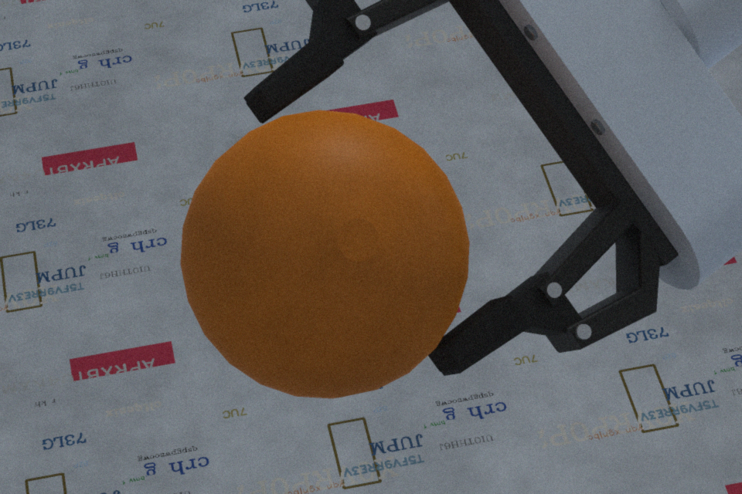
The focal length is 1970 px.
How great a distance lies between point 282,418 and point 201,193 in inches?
43.12

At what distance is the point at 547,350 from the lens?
1.67 meters

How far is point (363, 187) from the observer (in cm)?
53.0

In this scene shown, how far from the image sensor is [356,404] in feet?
5.38

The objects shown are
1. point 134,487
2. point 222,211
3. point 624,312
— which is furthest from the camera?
point 134,487

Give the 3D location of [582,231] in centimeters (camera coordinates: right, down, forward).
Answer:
(6.3, -0.5, 58.9)

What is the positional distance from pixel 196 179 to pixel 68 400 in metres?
0.27

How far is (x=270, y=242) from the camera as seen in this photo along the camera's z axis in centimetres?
52.6

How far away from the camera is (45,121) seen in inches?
73.95

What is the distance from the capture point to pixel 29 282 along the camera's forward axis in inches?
68.54

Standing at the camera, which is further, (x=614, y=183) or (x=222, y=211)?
(x=614, y=183)

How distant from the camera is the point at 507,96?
6.185 ft

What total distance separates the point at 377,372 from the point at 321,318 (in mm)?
27

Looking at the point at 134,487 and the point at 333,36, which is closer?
the point at 333,36

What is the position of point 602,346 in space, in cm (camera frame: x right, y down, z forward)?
(19.7, 8.5, 167.4)

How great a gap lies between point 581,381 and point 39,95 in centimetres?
61.6

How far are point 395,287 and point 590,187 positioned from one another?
0.303 ft

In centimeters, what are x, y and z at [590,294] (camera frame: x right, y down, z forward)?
(19.2, 4.1, 171.4)

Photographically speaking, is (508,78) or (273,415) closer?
(508,78)

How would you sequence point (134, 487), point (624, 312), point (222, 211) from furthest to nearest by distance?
point (134, 487), point (624, 312), point (222, 211)

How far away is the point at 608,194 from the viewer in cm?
58.6

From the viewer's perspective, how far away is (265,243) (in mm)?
526

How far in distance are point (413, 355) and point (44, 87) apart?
1415 mm
